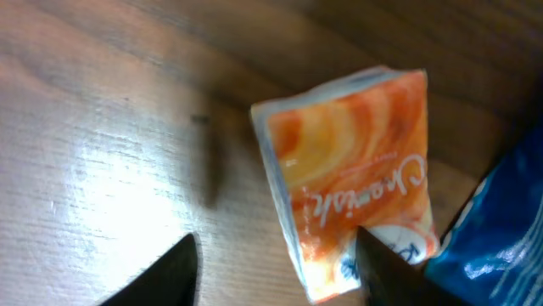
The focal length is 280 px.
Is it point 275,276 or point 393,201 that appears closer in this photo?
point 393,201

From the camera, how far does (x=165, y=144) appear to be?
100 mm

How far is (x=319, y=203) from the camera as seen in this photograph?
0.289 ft

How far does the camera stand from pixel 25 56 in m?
0.084

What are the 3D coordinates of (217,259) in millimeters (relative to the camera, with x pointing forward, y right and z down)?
(118, -22, 46)

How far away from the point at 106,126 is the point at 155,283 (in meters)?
0.059

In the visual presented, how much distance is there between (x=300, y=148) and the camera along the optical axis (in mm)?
82

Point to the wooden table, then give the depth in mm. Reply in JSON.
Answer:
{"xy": [103, 127], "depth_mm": 94}

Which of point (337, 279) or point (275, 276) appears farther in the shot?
point (275, 276)

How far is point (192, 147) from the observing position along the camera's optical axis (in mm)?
101

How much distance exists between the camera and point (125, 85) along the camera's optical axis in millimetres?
92

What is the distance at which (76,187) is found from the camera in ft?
0.324

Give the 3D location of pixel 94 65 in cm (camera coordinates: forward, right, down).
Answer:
(8.8, -5.6, -2.8)

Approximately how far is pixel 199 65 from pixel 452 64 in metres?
0.099

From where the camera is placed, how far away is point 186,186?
0.106 meters

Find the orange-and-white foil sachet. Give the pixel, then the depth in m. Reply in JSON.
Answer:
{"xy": [348, 171], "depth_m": 0.087}

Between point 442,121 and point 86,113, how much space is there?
0.453 ft

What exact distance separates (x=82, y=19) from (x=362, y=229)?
10.9cm

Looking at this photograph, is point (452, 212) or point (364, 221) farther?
point (452, 212)
